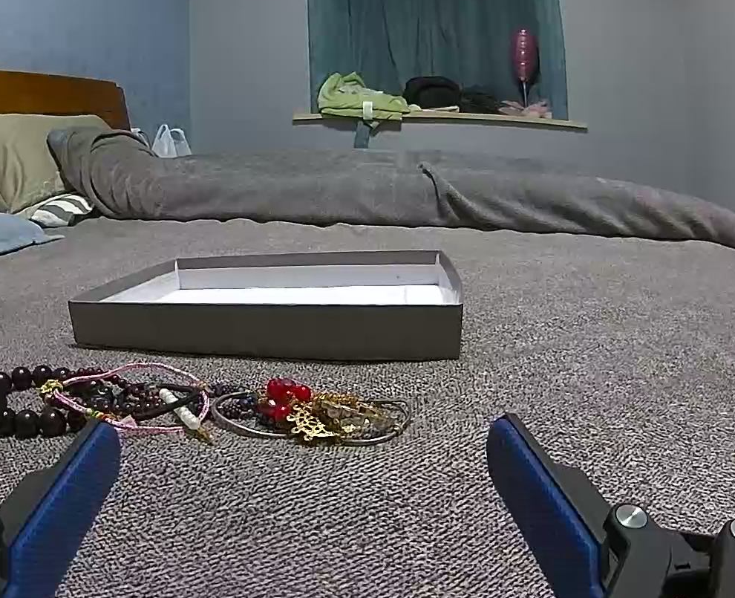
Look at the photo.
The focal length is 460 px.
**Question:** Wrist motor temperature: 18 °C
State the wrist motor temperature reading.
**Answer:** The wrist motor temperature is 18 °C.

**Question:** Range to the empty grey tray seen at (268, 330) in cm? Answer in JSON.
**Answer:** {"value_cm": 28.5}

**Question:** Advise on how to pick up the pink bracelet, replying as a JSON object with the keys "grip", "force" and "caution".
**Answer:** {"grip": "pinch the pink cord at a clear edge of the loop", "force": "light", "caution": "lift slowly, as it may be tangled with the jewellery beside it"}

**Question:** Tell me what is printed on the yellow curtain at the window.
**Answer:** The curtain is teal, not yellow.

**Question:** Identify whichever of the surface at (598, 340) and the surface at (0, 21) lies farther from the camera. Answer in JSON.
**Answer:** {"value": "surface at (0, 21)"}

**Question:** How far do you reckon the surface at (155, 185) is from the empty grey tray seen at (268, 330) in cm? Answer in JSON.
**Answer:** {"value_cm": 96.9}

**Question:** Give me the depth of the surface at (222, 70). Answer in cm. Answer in JSON.
**Answer:** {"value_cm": 234.8}

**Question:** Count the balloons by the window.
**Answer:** There is one balloon by the window.

